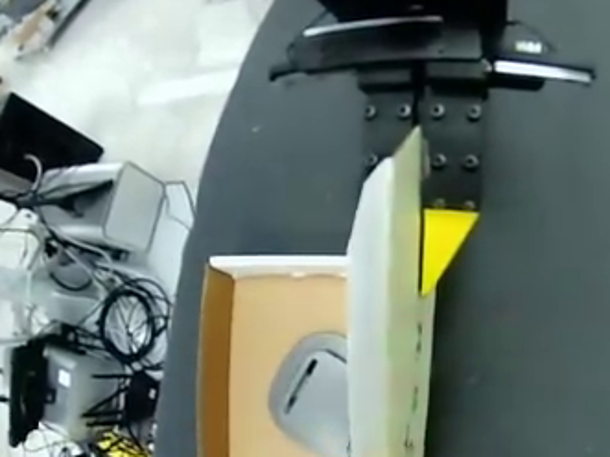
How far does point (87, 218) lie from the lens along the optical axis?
968mm

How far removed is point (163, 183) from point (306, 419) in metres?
1.09

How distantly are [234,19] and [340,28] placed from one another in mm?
1651

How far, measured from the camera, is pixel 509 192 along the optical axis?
26.0 cm

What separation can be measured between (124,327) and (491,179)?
43.26 inches

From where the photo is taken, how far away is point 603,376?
0.20 metres

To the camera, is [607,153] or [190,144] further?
[190,144]

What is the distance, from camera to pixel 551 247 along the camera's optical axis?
0.785 ft

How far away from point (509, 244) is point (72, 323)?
1.24 metres

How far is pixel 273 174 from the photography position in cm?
31.5

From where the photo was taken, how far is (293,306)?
0.903ft

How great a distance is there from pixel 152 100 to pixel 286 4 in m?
1.29

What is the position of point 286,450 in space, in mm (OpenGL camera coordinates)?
(-18, -158, -248)

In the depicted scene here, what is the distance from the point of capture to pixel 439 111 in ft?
0.45

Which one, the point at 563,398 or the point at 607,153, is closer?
the point at 563,398

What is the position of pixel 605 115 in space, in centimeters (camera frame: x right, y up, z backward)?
(25.1, 12.2, -25.8)

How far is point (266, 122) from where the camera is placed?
0.33 meters

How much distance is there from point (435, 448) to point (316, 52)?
0.25 m

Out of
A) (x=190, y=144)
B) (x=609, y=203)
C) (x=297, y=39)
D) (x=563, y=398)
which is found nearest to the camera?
(x=297, y=39)

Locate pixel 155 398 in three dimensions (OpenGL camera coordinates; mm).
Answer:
(-448, -454, -976)

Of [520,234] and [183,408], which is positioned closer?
[520,234]

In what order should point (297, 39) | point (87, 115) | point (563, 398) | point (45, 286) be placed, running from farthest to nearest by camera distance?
1. point (87, 115)
2. point (45, 286)
3. point (563, 398)
4. point (297, 39)

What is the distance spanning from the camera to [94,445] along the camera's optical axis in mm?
1060
